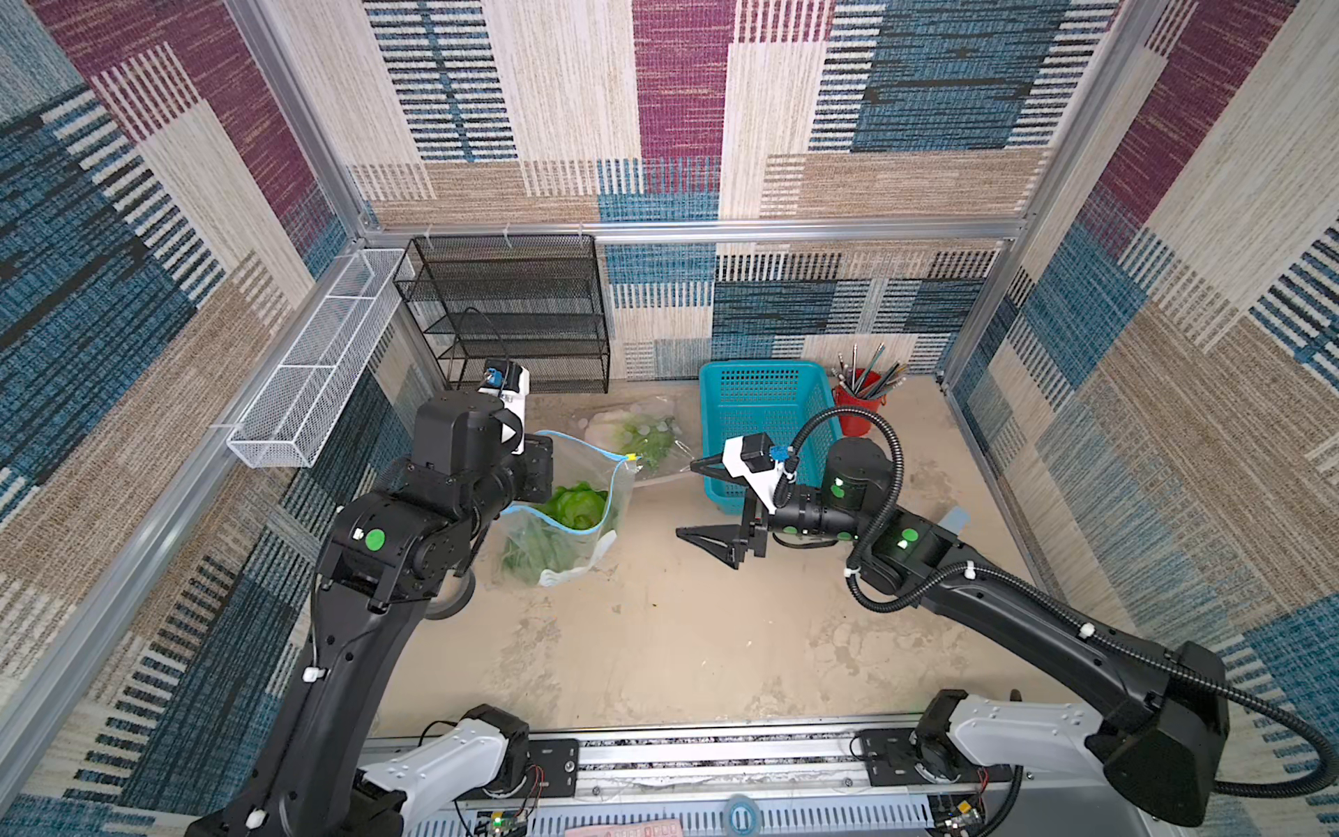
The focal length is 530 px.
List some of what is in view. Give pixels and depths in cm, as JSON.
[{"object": "white wire mesh tray", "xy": [339, 339], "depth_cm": 82.9}]
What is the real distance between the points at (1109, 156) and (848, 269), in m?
0.41
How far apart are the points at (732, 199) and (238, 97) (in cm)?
71.7
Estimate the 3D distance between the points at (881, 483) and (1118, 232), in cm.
63.5
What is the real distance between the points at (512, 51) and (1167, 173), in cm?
90.2
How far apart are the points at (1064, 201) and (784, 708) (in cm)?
95.3
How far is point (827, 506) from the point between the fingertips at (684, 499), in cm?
16.5
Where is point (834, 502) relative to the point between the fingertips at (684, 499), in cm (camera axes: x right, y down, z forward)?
15.2, -0.7, -8.5
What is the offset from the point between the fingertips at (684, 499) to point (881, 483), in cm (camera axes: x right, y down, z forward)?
18.5, -3.0, -12.7
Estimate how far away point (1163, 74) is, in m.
0.71
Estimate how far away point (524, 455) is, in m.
0.54
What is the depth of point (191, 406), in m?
0.62
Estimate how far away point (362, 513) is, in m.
0.39
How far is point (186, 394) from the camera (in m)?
0.61
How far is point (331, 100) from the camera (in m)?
0.79
